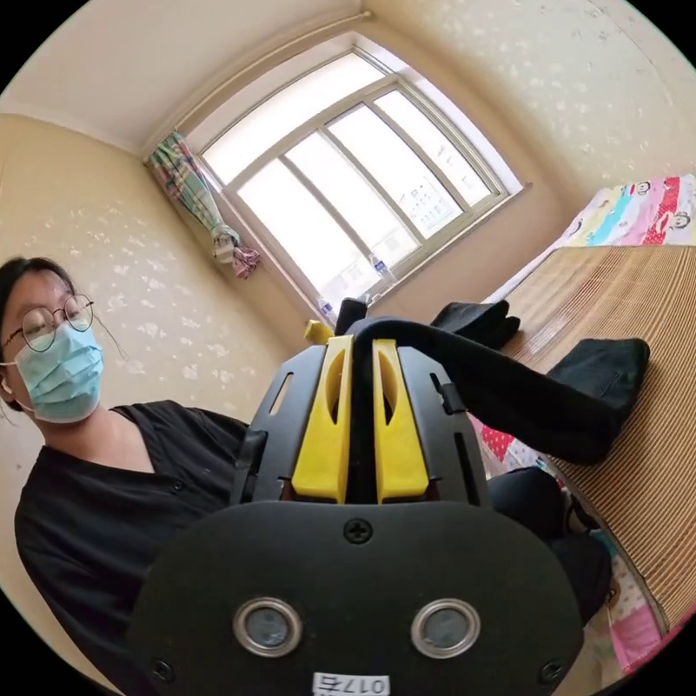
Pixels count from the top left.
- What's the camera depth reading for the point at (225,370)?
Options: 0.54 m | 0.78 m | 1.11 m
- 1.11 m
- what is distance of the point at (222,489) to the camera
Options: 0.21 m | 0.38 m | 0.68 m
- 0.38 m
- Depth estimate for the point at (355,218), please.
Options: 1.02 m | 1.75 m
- 1.75 m
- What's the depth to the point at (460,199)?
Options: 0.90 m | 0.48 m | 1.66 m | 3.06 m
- 1.66 m
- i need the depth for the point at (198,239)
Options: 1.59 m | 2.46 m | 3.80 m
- 1.59 m
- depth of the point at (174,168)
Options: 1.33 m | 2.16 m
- 1.33 m
